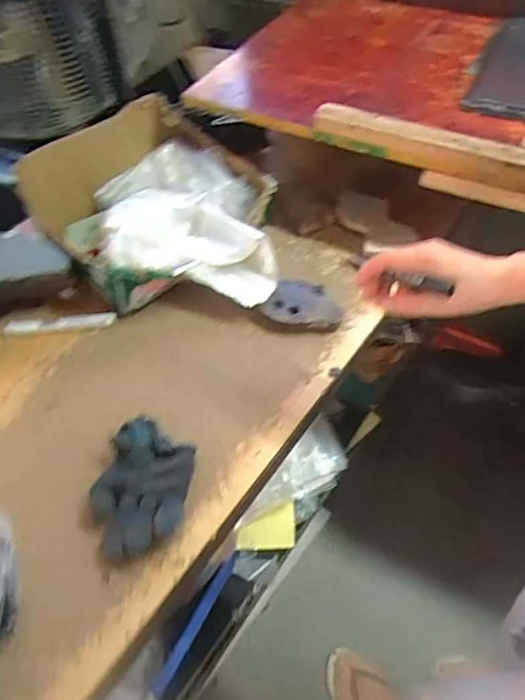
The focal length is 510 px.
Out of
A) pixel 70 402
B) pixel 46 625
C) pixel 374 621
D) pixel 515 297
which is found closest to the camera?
pixel 515 297

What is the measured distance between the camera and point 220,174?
77.8 cm

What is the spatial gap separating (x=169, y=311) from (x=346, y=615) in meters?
0.886

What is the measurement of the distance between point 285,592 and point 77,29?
145.3 cm

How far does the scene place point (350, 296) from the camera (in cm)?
71.2

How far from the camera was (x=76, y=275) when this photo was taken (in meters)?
0.695

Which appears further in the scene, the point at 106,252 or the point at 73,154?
the point at 73,154

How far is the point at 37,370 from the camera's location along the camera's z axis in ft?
2.234

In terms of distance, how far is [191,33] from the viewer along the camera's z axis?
7.995 ft

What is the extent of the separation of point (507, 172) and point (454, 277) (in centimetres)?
25.1

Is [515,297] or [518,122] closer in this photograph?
[515,297]

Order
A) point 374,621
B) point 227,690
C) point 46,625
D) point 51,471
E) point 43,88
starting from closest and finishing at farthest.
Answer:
point 46,625, point 51,471, point 227,690, point 374,621, point 43,88

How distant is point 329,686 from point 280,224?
0.906 meters

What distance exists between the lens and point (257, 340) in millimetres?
686

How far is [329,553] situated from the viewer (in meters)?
1.234

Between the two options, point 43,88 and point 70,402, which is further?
point 43,88

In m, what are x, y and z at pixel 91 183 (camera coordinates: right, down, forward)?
(-0.302, -0.294, 0.897)

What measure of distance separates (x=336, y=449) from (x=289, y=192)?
20.89 inches

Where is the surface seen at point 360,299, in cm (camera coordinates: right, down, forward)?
(13.8, -7.1, 70.9)

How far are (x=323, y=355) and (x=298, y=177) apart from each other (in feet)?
1.253

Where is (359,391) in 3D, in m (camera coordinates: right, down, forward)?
(0.227, 0.098, 1.188)

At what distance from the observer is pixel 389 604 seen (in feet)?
3.926

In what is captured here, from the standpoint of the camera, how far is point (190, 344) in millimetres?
688
